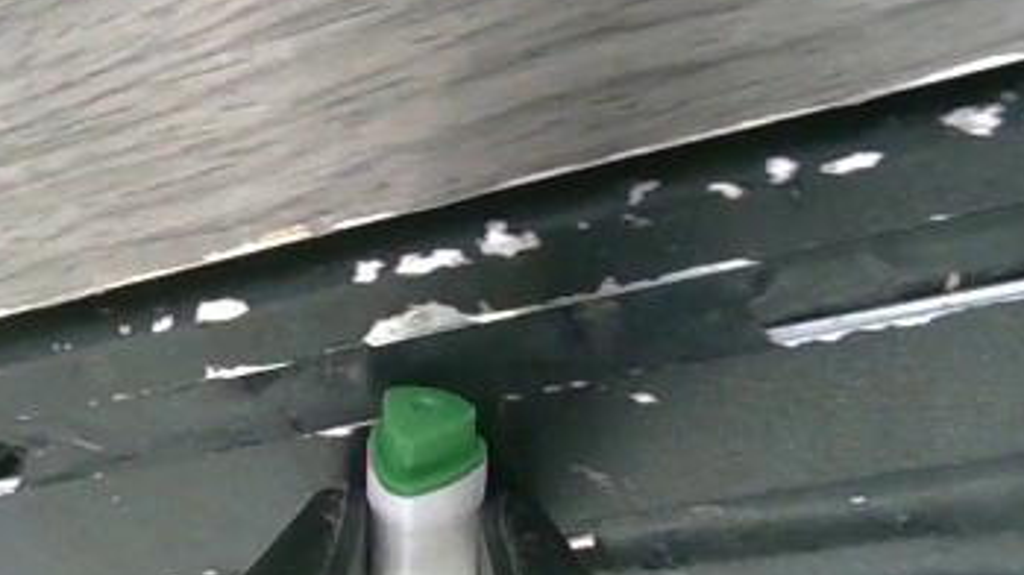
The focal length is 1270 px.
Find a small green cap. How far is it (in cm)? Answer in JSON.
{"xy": [429, 450], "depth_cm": 13.5}
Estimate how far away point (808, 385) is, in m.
0.130
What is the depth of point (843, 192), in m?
0.116
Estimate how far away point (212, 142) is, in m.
0.126
